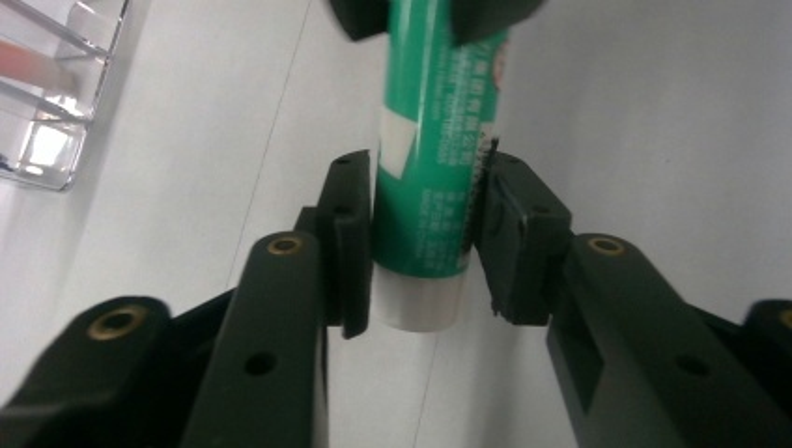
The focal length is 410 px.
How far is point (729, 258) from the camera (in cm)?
10.5
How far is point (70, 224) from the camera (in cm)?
21.5
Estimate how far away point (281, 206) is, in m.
0.165
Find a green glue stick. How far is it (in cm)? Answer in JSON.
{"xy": [443, 75], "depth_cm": 7.1}
